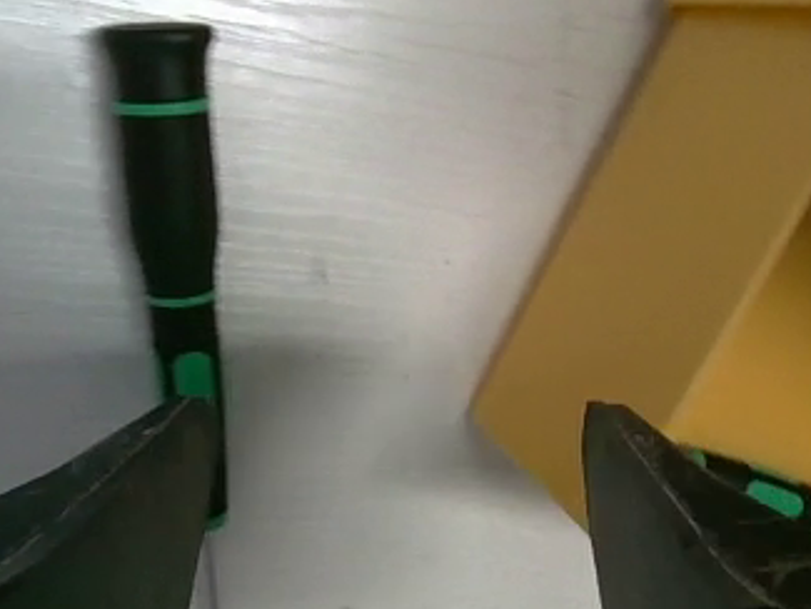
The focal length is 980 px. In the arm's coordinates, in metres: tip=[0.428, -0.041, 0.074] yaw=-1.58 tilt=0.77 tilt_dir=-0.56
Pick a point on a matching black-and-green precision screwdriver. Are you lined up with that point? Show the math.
Matching black-and-green precision screwdriver: at (158, 86)
Spot straight below the gripper: (276, 332)
Error right in the image: about -0.024 m
Error up in the image: about 0.050 m
Image right, in the arm's axes = (cos(yaw), sin(yaw)) = (cos(-1.58), sin(-1.58)) = (-0.009, -1.000)
Image up, in the arm's axes = (-sin(yaw), cos(yaw)) = (1.000, -0.009)
Move = error right * image right + error up * image up = -0.024 * (-0.009, -1.000) + 0.050 * (1.000, -0.009) = (0.050, 0.024) m
New position = tip + move = (0.428, -0.041) + (0.050, 0.024) = (0.478, -0.017) m
Length of the move = sqrt(0.050^2 + 0.024^2) = 0.055 m
Lined up (within 0.02 m)? 0.055 >= 0.02, so no
